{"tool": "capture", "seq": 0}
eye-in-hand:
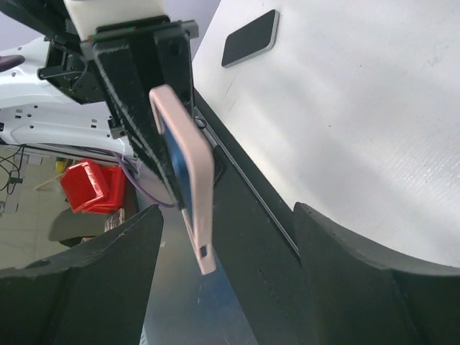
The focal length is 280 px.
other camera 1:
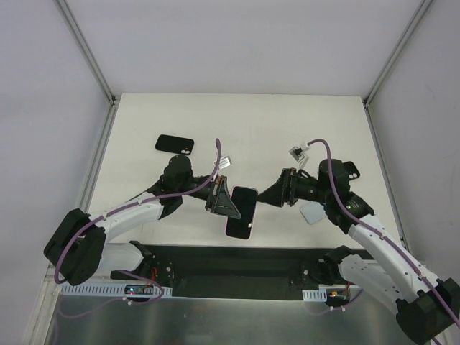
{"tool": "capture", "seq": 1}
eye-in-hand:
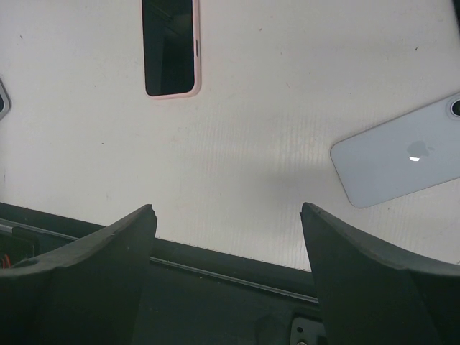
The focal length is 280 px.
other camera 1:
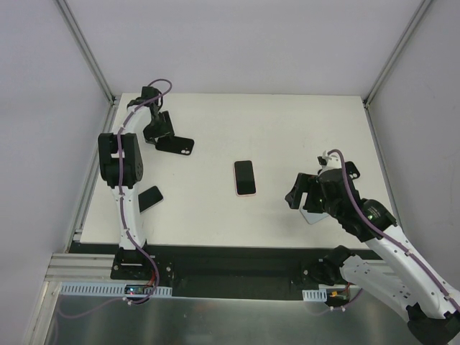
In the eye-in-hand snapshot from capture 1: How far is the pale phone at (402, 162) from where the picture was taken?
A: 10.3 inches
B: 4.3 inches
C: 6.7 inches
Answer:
A
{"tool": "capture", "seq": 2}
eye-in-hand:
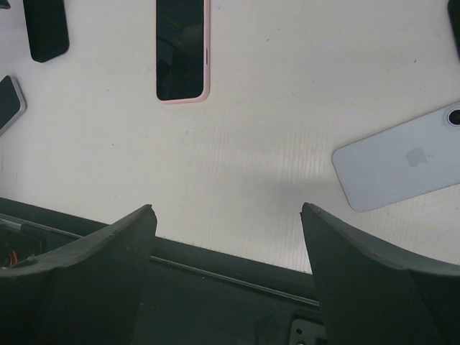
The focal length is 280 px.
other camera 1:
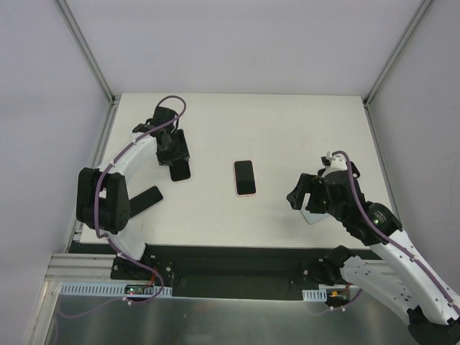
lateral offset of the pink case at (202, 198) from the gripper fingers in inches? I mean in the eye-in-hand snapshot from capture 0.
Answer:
left 0.5 inches
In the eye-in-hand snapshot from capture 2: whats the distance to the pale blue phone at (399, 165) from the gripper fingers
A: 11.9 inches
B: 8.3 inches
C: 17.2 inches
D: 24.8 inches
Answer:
B
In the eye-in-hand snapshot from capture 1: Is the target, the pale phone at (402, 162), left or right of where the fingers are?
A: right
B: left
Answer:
A
